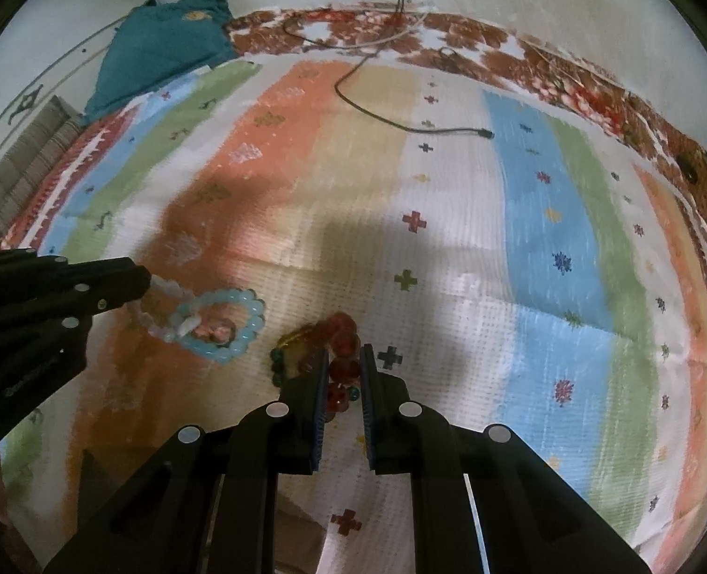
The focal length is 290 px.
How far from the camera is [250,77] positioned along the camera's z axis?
0.367 m

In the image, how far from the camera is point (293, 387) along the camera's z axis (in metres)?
0.091

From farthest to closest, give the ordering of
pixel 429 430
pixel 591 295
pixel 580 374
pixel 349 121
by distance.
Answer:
pixel 349 121
pixel 591 295
pixel 580 374
pixel 429 430

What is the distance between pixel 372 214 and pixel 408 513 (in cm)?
22.1

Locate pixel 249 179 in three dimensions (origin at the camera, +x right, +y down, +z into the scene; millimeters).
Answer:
(-101, -105, 254)

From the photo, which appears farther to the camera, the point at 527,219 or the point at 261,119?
the point at 261,119

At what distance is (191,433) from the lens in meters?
0.063

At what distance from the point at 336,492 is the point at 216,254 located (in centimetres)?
20.0

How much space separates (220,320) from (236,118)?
0.904 feet

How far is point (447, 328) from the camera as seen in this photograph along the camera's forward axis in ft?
0.613

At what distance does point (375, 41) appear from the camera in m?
0.427

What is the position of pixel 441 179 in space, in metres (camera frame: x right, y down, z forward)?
(0.084, -0.101, 0.251)

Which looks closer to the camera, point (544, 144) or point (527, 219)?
point (527, 219)

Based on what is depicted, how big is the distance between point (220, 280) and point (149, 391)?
0.105 m

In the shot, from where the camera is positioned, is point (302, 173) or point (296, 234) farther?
point (302, 173)

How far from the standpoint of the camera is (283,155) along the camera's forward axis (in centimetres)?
27.0

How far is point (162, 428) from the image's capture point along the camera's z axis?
154 mm

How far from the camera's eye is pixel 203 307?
0.648ft

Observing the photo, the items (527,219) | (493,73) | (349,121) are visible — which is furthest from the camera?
(493,73)

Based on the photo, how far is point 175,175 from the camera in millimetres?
261

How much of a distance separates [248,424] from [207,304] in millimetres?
155

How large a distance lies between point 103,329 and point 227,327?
128 mm

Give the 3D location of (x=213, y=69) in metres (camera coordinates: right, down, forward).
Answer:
(-0.273, -0.431, 0.397)
